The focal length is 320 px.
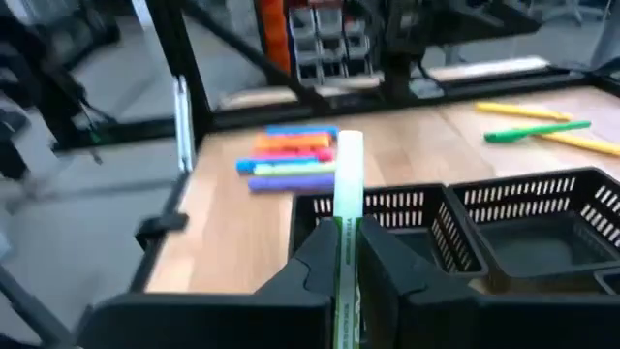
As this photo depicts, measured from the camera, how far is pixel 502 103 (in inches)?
21.56

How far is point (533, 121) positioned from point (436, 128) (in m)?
0.147

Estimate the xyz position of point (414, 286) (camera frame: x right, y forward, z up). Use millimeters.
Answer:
(20, 61, -21)

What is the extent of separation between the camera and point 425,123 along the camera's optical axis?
516 millimetres

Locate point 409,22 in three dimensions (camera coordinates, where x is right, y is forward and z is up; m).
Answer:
(0.114, 0.366, 0.179)

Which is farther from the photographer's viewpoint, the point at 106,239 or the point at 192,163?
the point at 106,239

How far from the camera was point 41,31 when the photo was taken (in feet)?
1.444

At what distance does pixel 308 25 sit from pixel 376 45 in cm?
169.7

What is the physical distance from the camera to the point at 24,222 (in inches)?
60.97

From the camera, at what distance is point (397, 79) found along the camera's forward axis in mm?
550

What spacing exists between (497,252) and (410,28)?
264 mm

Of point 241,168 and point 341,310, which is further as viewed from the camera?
point 241,168

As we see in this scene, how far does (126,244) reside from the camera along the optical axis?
136.4 centimetres

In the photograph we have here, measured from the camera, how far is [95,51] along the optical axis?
0.572 m

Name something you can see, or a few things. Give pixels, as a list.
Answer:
- green marker (341, 254)

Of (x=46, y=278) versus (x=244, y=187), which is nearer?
(x=244, y=187)

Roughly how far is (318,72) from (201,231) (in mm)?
1900

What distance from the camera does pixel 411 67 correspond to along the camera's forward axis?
54.3 centimetres
